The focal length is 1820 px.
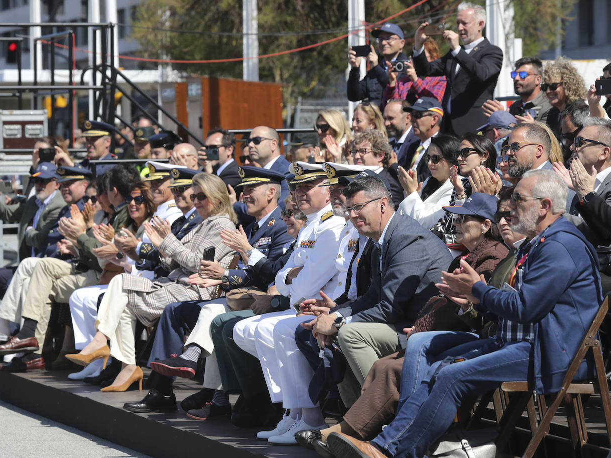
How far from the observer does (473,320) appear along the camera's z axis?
10037mm

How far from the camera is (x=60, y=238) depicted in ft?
60.1

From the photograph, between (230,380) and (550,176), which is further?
(230,380)

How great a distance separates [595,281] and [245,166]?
215 inches

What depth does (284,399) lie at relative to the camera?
11121 millimetres

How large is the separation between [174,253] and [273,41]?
3137 cm

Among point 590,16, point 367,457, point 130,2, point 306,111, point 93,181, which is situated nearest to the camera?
point 367,457

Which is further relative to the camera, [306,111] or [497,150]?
[306,111]

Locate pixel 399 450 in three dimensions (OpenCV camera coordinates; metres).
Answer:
(0.46, 1.08, 8.90)

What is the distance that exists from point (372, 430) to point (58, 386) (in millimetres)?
6299

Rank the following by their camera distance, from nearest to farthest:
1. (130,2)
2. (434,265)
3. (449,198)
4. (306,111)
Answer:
(434,265), (449,198), (306,111), (130,2)

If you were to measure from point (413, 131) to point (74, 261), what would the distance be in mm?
3610

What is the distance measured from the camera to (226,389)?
1230 cm

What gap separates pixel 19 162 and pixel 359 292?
11.3 meters

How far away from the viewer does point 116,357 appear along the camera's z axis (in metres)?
14.3

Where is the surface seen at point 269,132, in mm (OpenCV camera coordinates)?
(-337, -919, 17290)

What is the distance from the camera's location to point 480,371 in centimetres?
877

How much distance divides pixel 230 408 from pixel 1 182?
28.5 feet

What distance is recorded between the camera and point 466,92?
1638 cm

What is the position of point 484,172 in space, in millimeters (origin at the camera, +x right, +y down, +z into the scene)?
(1124, -357, 11465)

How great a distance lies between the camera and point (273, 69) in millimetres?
46849

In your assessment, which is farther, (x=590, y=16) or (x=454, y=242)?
(x=590, y=16)

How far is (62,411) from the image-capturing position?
49.0ft
